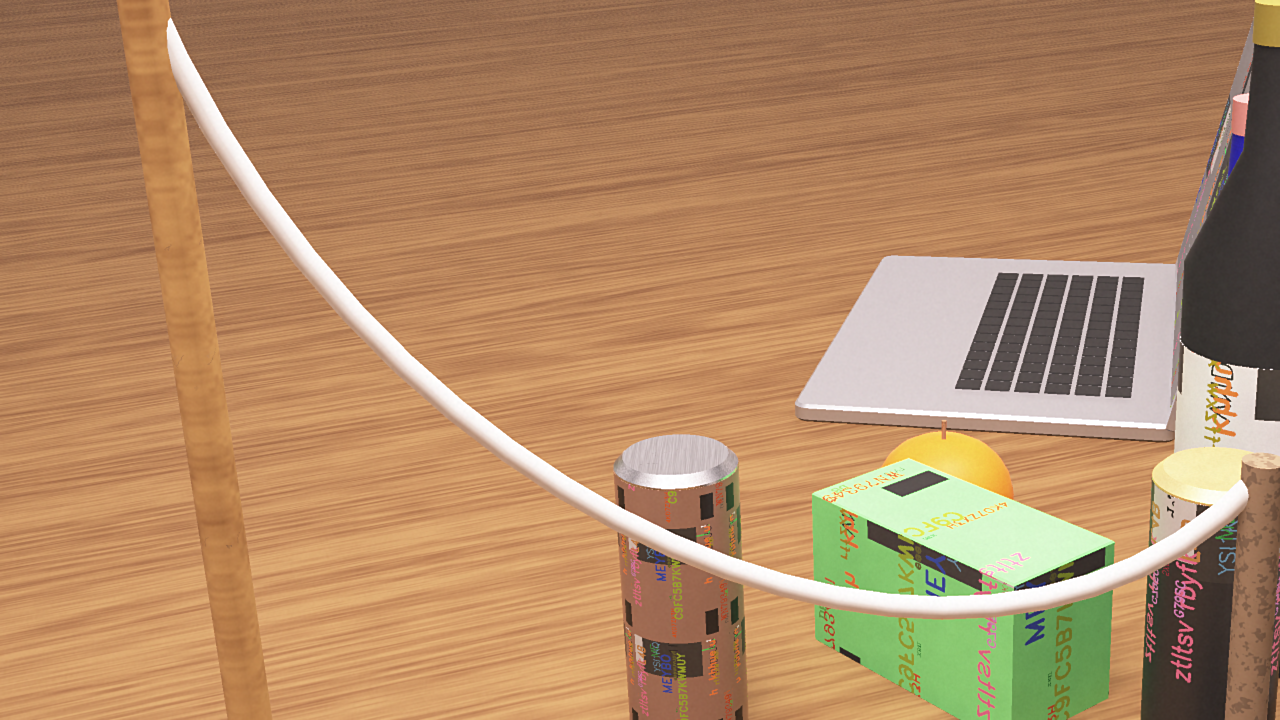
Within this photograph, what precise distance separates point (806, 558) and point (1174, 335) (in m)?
0.385

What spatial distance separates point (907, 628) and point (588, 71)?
5.705ft

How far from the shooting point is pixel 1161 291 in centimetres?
129.1

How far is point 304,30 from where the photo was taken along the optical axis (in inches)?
117.28

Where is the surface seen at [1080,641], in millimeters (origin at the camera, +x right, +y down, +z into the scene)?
(193, 123, 750)

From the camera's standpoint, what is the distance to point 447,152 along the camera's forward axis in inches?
77.17

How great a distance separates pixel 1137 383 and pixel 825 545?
15.20 inches

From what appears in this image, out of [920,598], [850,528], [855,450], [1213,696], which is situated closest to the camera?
[920,598]

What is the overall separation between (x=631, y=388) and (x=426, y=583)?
1.006 ft

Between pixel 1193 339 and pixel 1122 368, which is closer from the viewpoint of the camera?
pixel 1193 339

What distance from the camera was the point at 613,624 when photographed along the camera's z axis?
0.866m

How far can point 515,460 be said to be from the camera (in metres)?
0.540

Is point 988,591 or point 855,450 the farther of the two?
point 855,450

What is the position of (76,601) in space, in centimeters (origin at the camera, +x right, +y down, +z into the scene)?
(-30.4, 13.0, 92.4)

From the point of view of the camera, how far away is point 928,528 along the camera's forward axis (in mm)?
768

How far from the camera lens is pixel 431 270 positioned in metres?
1.500

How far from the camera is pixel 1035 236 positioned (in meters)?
1.495
